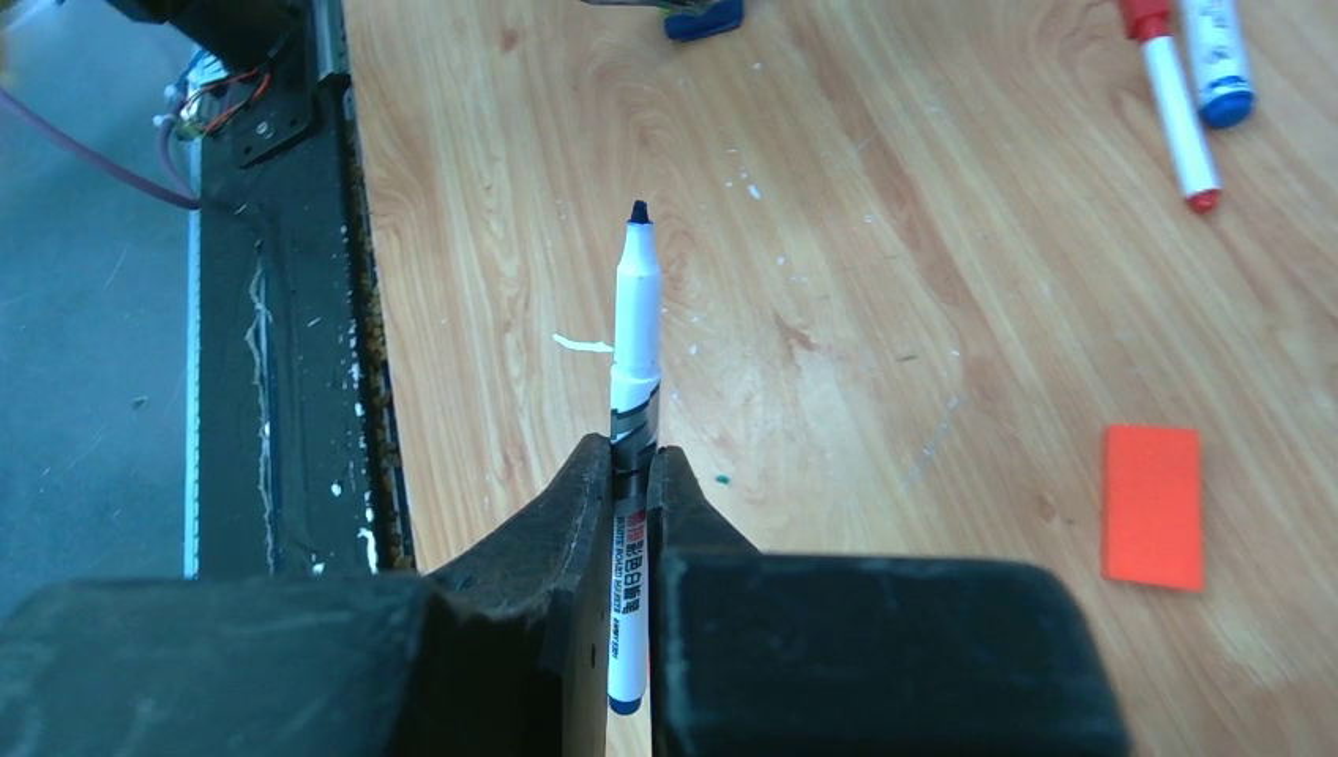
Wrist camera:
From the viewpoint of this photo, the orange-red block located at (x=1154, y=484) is 21cm away.
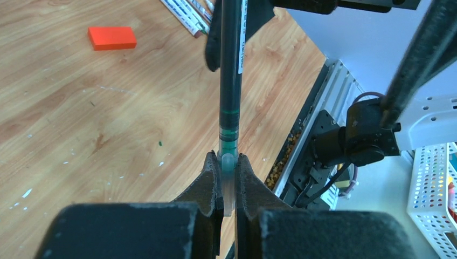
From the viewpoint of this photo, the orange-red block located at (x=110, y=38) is 28cm away.
